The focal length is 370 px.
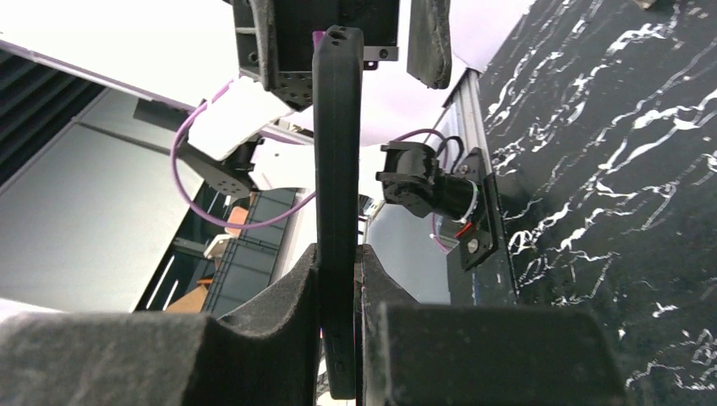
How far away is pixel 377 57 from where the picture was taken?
0.771 ft

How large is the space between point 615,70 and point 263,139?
16.79 inches

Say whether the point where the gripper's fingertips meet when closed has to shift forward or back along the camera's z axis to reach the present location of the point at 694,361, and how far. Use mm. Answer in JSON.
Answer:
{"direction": "forward", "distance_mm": 74}

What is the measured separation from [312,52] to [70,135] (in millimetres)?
3478

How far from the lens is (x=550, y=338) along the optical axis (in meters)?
0.032

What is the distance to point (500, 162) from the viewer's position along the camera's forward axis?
507 mm

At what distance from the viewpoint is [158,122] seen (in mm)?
920

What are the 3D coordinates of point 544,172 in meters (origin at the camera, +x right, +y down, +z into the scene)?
(0.209, -0.039, 0.412)

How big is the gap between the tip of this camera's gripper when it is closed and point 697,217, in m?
0.257

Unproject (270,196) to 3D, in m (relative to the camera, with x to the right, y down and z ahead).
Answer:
(-0.652, -0.075, 2.717)

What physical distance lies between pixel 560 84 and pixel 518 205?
0.504 ft

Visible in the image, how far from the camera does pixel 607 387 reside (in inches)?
1.17

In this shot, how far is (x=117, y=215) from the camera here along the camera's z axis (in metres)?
2.695

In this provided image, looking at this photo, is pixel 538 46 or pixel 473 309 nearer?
pixel 473 309

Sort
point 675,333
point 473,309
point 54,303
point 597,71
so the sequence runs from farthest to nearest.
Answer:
point 54,303, point 597,71, point 675,333, point 473,309

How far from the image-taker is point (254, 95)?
1.257 ft

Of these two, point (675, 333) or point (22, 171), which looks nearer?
point (675, 333)

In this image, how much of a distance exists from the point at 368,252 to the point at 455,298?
41.5 cm

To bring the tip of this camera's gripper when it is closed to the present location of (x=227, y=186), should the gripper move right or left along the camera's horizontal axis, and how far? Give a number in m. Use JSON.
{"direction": "left", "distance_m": 0.181}

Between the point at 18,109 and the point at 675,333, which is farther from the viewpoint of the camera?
the point at 18,109

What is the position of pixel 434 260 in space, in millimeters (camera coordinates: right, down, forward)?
(125, 89, 611)

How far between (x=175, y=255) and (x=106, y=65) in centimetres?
227.0

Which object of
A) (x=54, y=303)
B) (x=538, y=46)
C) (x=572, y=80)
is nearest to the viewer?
(x=572, y=80)

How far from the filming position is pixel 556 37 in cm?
46.9

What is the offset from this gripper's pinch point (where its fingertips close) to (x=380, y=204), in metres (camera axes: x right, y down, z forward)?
(0.069, -0.025, 0.882)

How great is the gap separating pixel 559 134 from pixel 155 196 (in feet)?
10.025

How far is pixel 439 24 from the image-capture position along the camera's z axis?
6.51 inches
